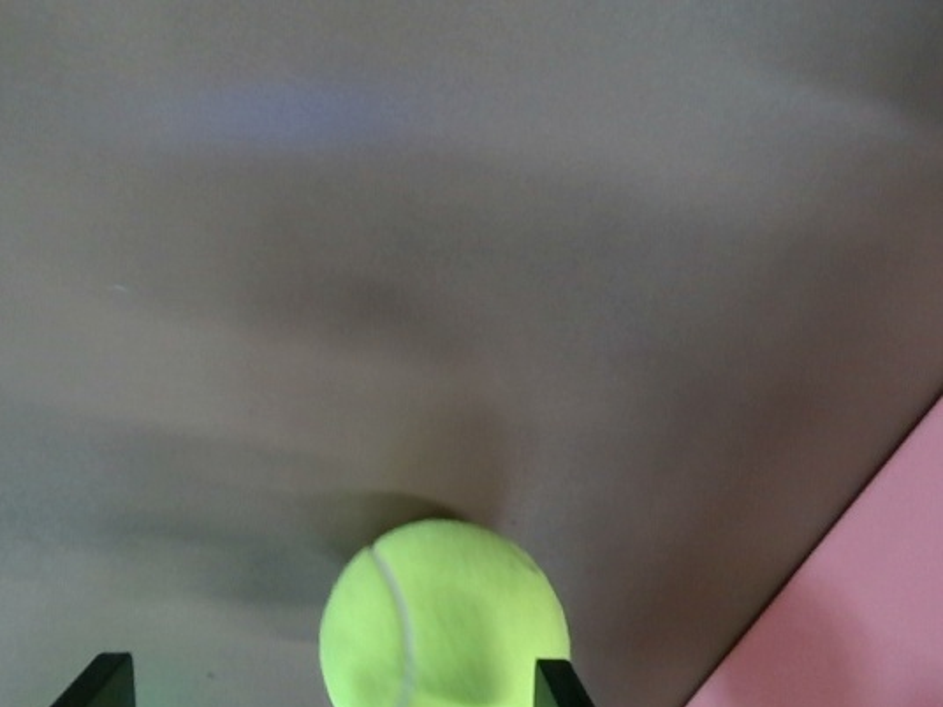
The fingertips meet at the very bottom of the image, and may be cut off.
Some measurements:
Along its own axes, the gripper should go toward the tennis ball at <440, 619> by 2.5 centimeters right and 1.1 centimeters up.
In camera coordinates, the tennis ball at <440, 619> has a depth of 16.9 centimeters.
